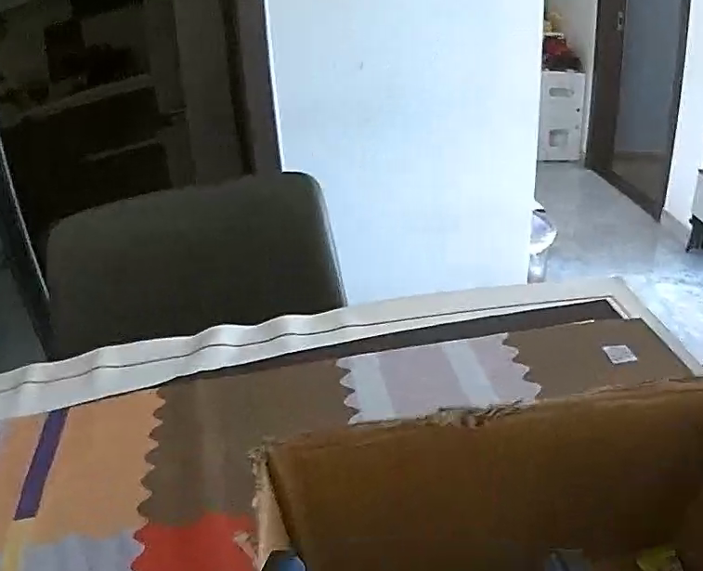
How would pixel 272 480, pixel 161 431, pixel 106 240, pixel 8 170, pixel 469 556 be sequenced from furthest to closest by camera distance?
pixel 8 170 → pixel 106 240 → pixel 161 431 → pixel 469 556 → pixel 272 480

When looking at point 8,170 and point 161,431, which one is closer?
point 161,431

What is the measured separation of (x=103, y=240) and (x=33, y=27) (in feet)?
10.62

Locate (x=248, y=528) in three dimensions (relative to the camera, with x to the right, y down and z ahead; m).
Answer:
(-0.074, 0.163, 0.362)

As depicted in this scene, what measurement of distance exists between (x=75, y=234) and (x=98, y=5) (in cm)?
306.1

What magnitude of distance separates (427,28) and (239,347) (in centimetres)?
92.1

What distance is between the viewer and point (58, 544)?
0.36m

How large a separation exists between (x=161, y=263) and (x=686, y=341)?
1.77m

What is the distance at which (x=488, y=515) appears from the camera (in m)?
0.25

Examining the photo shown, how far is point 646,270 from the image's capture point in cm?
220.6

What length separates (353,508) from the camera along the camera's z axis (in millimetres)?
239

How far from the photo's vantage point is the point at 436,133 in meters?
1.29

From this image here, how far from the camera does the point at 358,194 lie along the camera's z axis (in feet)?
4.42

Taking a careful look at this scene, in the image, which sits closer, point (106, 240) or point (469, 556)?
point (469, 556)

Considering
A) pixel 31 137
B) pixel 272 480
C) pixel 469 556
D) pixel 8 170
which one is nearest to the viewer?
pixel 272 480

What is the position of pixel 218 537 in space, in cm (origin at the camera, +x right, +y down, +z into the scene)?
(-9.6, 16.8, 35.8)

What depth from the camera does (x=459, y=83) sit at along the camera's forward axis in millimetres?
1241

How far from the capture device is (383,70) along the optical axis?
3.980 feet

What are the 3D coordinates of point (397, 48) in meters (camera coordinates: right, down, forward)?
(0.084, -0.531, 1.191)

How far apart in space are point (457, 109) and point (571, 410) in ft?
3.79

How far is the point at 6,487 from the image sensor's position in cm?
41.8

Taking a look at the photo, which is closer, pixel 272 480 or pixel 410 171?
pixel 272 480

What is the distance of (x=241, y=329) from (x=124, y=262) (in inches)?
7.99
